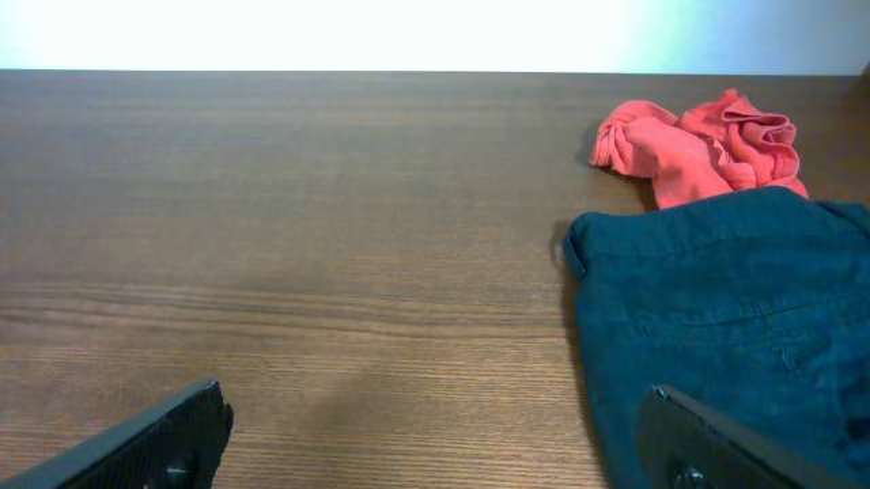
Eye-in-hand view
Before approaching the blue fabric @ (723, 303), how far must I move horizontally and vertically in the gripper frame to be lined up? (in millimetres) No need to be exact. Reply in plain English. Shift 186 mm right and 80 mm down.
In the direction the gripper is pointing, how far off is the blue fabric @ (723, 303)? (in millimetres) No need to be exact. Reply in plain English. Still 167 mm.
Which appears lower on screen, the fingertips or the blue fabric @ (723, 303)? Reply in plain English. In the photo, the fingertips appear lower than the blue fabric @ (723, 303).
